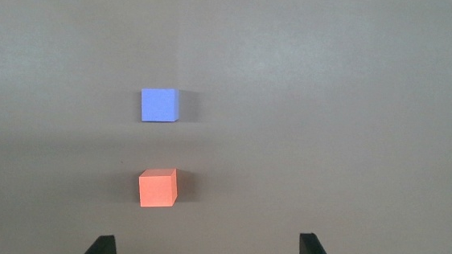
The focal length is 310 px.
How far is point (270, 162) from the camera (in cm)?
64.9
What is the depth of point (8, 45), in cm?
62.0
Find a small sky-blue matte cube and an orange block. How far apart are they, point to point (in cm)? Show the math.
Small sky-blue matte cube: pixel (159, 103), depth ≈ 57.0 cm
Orange block: pixel (158, 183), depth ≈ 59.1 cm
Offset in the image plane ≈ 15.1 cm
Depth offset = 59.1 − 57.0 = 2.1 cm
Straight-line distance = √(offset in the image plane² + depth offset²) = √(15.1² + 2.1²) = 15.2 cm
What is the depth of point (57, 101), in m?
0.634
